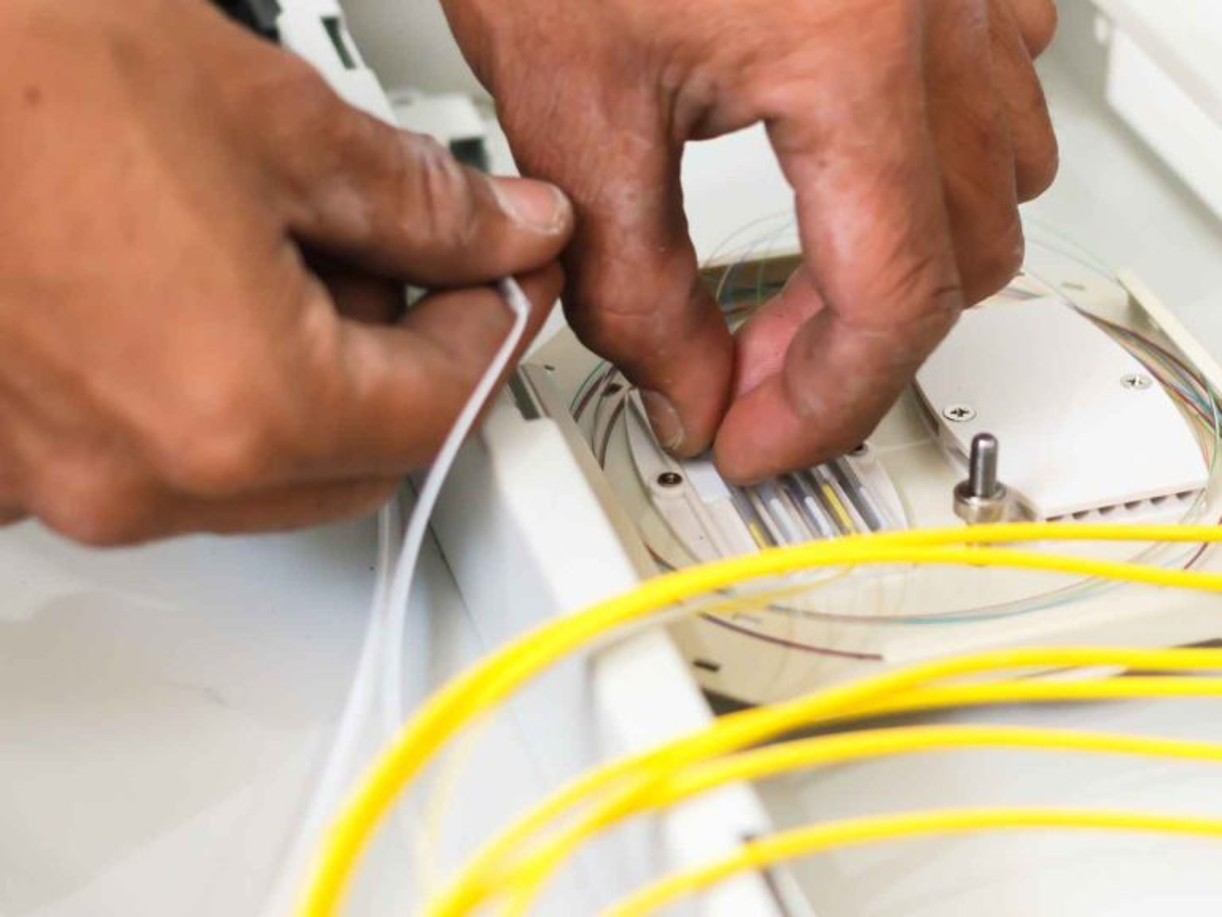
[request] Give me the range from the camera to the white metal panel.
[reply] 51.5 cm
